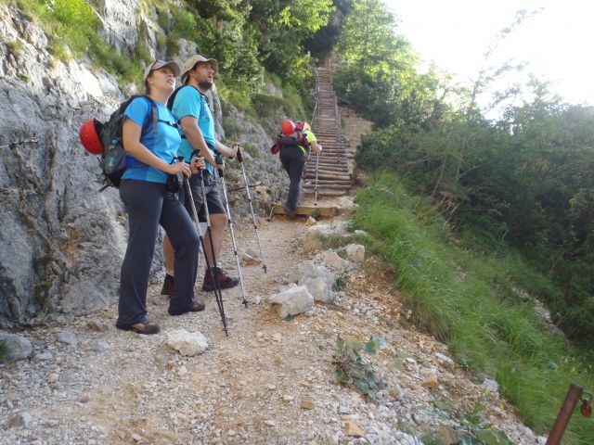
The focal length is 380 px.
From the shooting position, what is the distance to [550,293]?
36.0 ft

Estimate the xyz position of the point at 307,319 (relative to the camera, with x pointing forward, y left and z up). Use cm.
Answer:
(393, -11, -99)

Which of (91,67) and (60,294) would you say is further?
(91,67)

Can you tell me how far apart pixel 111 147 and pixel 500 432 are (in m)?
3.94

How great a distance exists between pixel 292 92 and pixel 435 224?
14.5 meters

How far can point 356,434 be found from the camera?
2574 mm

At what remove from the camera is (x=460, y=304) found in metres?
5.52

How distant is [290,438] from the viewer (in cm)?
248

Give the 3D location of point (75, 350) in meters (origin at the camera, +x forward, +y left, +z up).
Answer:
(3.10, 1.79, -1.04)

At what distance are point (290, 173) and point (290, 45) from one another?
15264 mm

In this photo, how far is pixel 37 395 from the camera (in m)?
2.54

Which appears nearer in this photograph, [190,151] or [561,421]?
[561,421]

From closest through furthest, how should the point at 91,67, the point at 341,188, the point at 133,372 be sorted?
1. the point at 133,372
2. the point at 91,67
3. the point at 341,188

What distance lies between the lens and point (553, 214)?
14.3 m

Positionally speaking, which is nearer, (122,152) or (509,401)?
(122,152)

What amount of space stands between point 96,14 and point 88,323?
5.01 metres

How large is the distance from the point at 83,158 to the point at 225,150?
61.7 inches

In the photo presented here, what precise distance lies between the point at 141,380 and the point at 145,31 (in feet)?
23.7

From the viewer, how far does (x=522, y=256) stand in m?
13.0

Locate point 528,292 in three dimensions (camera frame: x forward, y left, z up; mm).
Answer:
(10602, -6391, -1934)

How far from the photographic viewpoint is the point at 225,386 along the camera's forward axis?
288 cm

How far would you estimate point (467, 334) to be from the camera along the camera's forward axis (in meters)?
4.77

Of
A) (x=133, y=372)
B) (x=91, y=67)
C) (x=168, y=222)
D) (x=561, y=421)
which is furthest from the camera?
(x=91, y=67)
